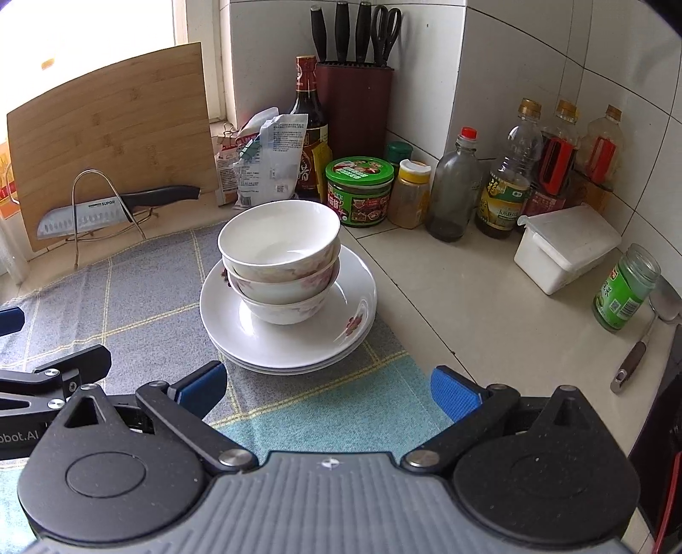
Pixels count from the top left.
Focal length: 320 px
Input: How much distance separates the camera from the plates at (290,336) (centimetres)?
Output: Roughly 31.2cm from the viewpoint.
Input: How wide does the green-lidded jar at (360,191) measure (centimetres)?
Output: I'd estimate 9.4cm.
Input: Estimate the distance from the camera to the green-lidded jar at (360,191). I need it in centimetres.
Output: It's roughly 42.9cm from the lens.
